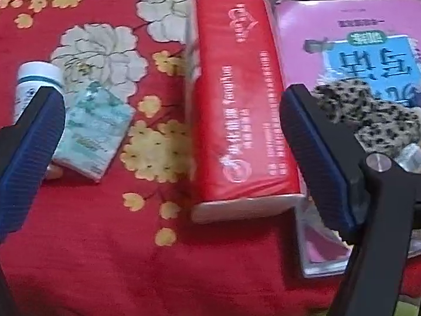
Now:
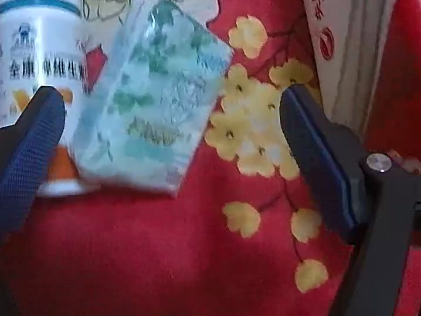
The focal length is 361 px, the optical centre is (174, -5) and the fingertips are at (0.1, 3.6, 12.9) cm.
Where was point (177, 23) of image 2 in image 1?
[100, 92]
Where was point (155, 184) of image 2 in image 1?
[84, 170]
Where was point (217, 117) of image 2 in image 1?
[127, 146]
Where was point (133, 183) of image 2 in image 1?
[72, 165]
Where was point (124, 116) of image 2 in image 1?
[70, 130]
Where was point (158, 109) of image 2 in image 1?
[88, 131]
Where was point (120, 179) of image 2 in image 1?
[65, 161]
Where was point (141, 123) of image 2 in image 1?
[78, 136]
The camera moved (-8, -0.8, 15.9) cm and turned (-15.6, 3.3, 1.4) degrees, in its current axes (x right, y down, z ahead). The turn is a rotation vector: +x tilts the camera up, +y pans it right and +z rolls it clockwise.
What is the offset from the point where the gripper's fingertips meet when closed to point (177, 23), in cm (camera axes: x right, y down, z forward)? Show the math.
In image 1: (100, 92)
Lens distortion: small
Corrected for the turn = (100, 92) rotated by (15.6, -3.3, -1.4) degrees = (82, -6)
Disparity in x = 82 - 177 = -95 px
Pixels from centre = 82 - 174 = -92 px
Depth = (focal length * move right - pixels from centre * move ahead) / disparity = (361 * (-8) - (-92) * 15.9) / (-95) = (-2888 - (-1462.8)) / (-95) = -1425.2 / (-95) = 15.0 cm
Right of the camera = (x - centre x) * depth / focal length = (177 - 174) * 15.0 / 361 = 0.1 cm
Down from the camera = (y - centre y) * depth / focal length = (23 - (-5)) * 15.0 / 361 = 1.2 cm
From the fingertips = (right, down, depth) - fingertips = (0.1, 1.2, 15.0) - (0.1, 3.6, 12.9) = (0.0, -2.4, 2.1) cm
Between the fingers? no
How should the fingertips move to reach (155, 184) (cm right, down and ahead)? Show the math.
In image 1: (84, 170)
Lens distortion: too large to triangulate
Estimated depth: about 13.6 cm
Right of the camera: about -0.8 cm
Down from the camera: about 7.9 cm
From the fingertips = (right, down, depth) - fingertips = (-0.8, 7.9, 13.6) - (0.1, 3.6, 12.9) = (-0.9, 4.3, 0.7) cm
Between the fingers? no
